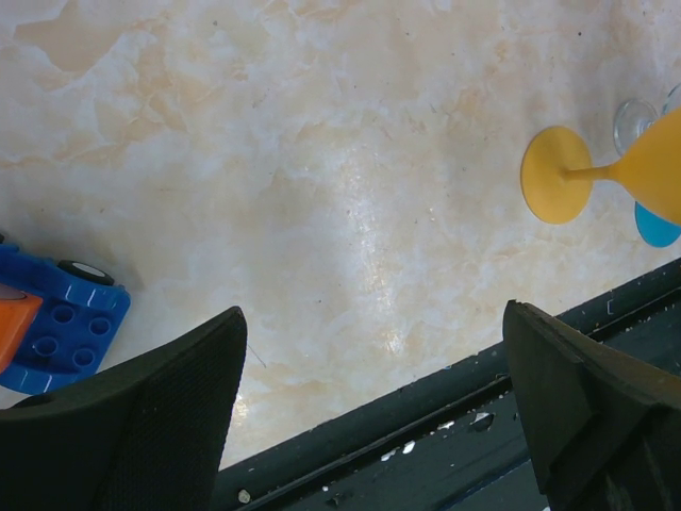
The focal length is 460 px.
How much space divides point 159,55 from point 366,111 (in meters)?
0.118

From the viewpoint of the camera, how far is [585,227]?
14.25 inches

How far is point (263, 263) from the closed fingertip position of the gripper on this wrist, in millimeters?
139

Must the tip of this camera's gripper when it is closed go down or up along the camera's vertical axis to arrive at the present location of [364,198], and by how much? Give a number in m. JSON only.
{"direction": "up", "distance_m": 0.055}

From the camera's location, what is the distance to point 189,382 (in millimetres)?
105

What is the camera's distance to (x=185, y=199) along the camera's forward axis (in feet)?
0.842

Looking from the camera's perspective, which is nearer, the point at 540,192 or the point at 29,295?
the point at 29,295

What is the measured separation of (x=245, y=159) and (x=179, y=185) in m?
0.038

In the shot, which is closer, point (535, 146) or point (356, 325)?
point (356, 325)

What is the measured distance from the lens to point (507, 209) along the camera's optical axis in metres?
0.332

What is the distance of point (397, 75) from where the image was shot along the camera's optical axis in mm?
291

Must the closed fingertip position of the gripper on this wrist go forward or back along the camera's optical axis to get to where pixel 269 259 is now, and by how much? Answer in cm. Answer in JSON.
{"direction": "forward", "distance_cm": 12.7}

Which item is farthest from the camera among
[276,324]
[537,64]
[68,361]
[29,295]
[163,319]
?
[537,64]

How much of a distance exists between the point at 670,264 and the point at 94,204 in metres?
0.480

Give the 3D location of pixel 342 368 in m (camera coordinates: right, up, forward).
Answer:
(0.002, -0.073, 0.299)

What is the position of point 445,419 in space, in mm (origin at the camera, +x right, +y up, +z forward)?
(77, -121, 332)

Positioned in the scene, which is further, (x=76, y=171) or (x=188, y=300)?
(x=188, y=300)

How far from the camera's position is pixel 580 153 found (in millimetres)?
350

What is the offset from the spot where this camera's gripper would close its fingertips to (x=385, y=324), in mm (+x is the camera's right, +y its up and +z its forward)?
(17, -26, 158)

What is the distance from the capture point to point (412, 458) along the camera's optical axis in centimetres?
32.2

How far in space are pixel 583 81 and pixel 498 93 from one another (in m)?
0.086

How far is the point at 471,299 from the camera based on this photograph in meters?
0.329

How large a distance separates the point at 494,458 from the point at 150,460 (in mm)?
325

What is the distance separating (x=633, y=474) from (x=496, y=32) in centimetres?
31.7

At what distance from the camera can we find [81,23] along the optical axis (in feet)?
0.763

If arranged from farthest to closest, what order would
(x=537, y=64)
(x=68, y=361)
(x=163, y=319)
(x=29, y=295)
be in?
(x=537, y=64)
(x=163, y=319)
(x=68, y=361)
(x=29, y=295)

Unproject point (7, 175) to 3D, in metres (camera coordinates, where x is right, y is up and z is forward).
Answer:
(-0.156, 0.038, 0.229)
